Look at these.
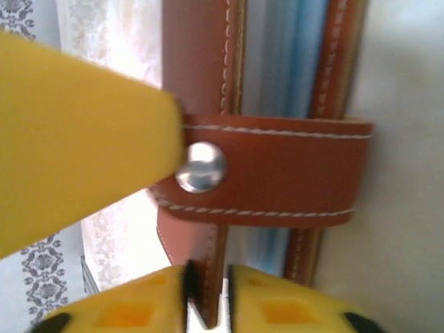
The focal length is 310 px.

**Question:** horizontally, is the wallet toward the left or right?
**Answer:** right

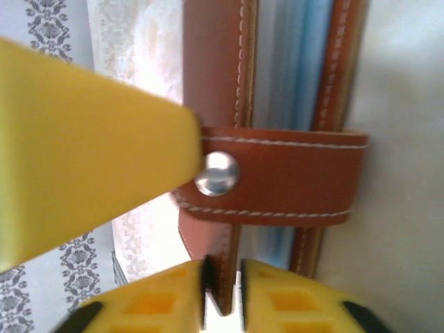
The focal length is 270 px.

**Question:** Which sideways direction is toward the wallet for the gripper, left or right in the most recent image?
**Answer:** right

